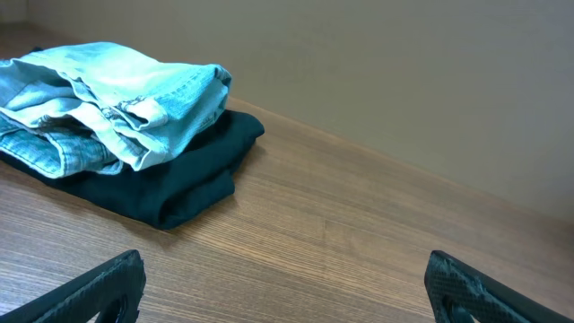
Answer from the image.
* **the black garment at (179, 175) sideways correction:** left 10.9 cm
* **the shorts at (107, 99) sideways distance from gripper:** left 17.2 cm
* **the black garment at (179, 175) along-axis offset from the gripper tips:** 18.8 cm
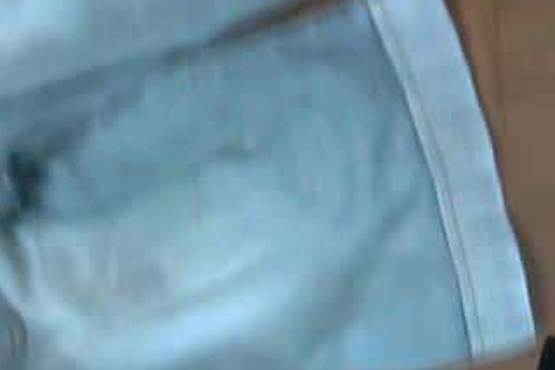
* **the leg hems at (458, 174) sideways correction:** right 9.2 cm
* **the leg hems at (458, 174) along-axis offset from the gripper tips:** 18.9 cm
